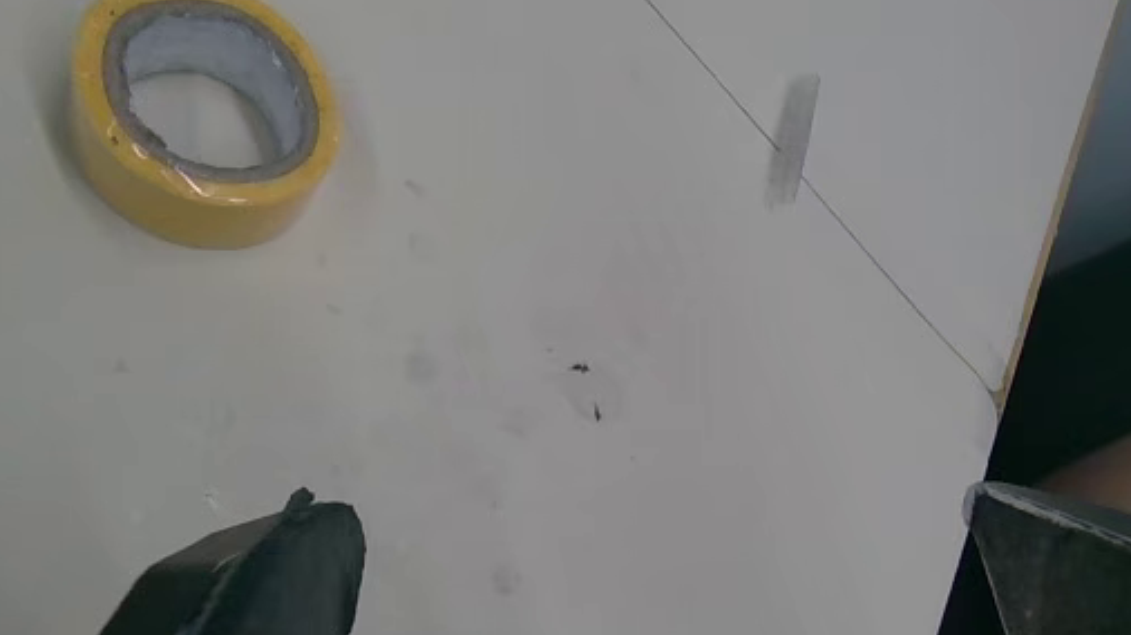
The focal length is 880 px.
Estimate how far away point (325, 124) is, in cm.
18.0
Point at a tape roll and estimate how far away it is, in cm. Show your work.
Location: (159, 25)
Edges: (72, 112), (336, 112)
Span in pixels = 336 − 72 = 264 px
Real span ≈ 4.8 cm
Depth = focal length × real span ÷ span in pixels = 880 × 4.8 ÷ 264 = 16.0 cm
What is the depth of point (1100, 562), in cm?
7.7
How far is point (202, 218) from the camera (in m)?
0.167
